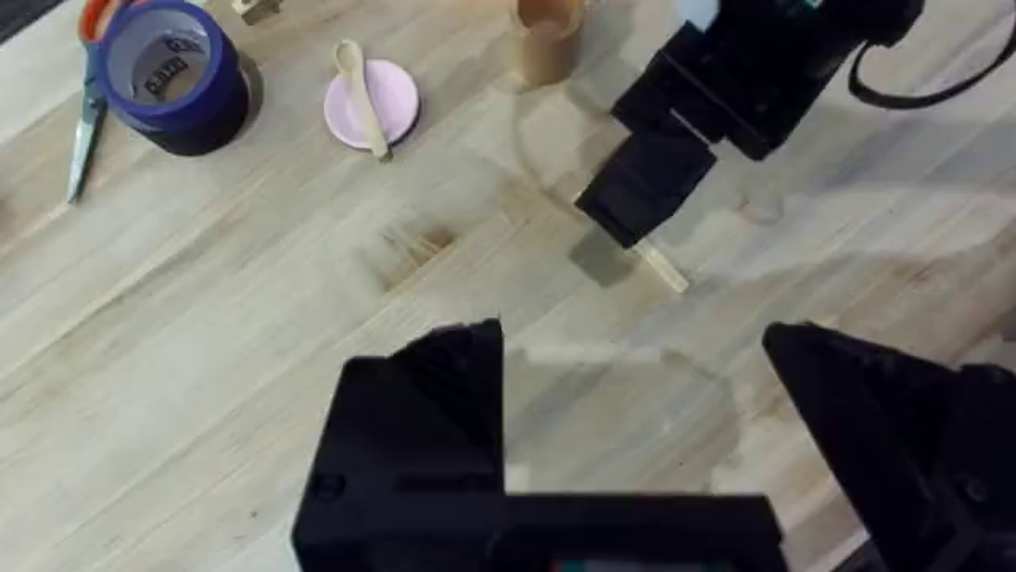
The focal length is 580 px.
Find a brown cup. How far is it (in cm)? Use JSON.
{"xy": [546, 37], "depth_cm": 43.1}
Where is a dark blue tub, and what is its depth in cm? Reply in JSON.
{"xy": [167, 72], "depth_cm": 49.7}
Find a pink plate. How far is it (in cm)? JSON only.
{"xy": [380, 100], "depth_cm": 48.7}
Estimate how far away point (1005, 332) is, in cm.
43.0
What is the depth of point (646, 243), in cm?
45.3
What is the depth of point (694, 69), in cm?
24.4
